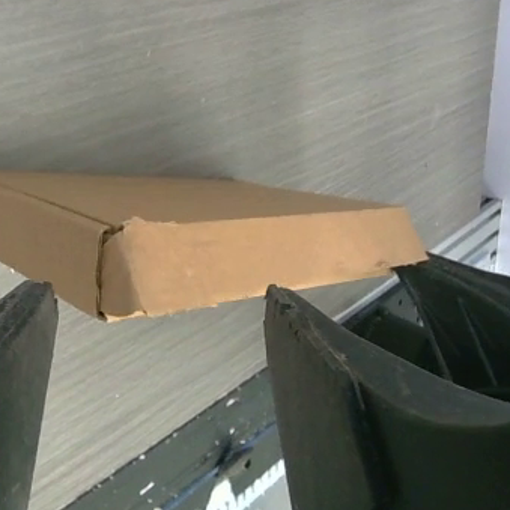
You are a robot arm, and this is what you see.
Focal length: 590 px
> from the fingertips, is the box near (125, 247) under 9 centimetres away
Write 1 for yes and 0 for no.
1
